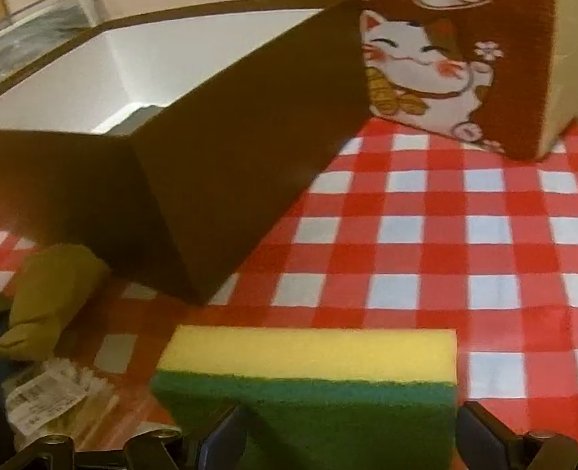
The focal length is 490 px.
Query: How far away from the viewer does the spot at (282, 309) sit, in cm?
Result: 28.7 cm.
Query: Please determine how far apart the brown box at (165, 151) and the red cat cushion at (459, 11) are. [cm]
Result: 22.6 cm.
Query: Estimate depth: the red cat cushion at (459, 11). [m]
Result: 0.317 m.
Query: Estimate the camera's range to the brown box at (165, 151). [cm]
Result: 24.9 cm.
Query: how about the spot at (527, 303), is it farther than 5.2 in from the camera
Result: Yes.
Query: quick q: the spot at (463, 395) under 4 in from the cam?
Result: No.
